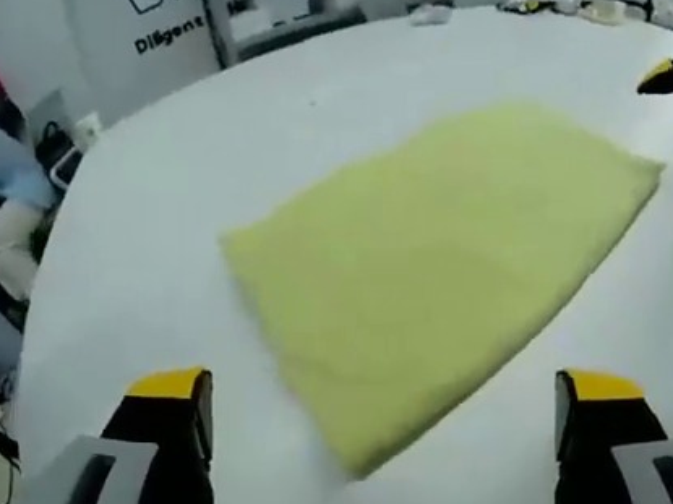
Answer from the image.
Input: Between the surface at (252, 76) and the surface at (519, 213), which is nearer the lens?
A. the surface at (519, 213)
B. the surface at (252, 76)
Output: A
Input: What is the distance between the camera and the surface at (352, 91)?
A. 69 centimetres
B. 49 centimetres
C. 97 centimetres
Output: B
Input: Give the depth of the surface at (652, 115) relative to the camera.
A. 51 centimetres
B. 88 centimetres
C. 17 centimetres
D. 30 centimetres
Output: D
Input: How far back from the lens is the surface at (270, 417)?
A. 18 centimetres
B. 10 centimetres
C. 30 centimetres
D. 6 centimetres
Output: A
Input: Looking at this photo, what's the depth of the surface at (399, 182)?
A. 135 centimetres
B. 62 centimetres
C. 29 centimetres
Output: C
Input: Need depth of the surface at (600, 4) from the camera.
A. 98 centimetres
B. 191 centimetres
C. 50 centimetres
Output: A
